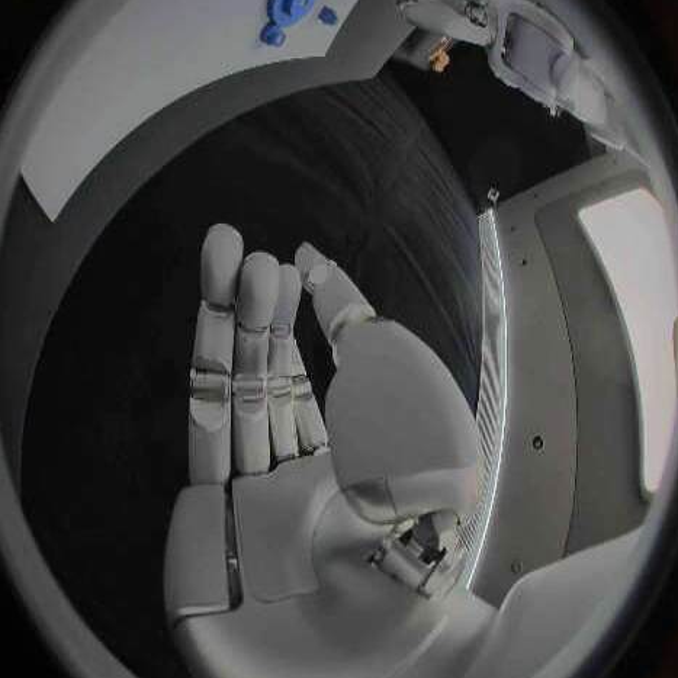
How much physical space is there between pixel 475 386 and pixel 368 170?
147.3cm

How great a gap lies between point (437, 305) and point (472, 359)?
1.958ft

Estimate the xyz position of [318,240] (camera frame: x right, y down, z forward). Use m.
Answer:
(-0.076, -0.301, 0.708)

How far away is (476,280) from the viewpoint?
1.608 meters

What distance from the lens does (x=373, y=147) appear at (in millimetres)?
967

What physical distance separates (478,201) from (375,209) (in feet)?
7.339

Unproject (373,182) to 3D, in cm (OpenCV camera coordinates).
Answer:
(19.3, -67.6, 92.4)

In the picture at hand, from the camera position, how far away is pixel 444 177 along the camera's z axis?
60.14 inches

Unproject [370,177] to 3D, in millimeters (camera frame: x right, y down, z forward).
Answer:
(177, -692, 915)

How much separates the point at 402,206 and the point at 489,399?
1.394 metres

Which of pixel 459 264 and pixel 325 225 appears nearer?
pixel 325 225

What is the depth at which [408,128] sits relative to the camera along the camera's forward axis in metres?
1.278

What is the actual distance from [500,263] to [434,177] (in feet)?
3.569

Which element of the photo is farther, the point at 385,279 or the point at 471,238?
the point at 471,238

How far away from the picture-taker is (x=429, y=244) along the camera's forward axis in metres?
1.145

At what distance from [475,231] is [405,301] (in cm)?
174.1

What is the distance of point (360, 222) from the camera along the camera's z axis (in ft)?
2.753

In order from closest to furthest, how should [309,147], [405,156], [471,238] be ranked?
1. [309,147]
2. [405,156]
3. [471,238]

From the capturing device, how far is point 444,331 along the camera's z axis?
113.4 cm

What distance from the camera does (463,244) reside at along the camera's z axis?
5.002 feet

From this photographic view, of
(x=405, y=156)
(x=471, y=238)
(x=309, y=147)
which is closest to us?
(x=309, y=147)

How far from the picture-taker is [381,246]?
2.935 ft

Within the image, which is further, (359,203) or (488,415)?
(488,415)
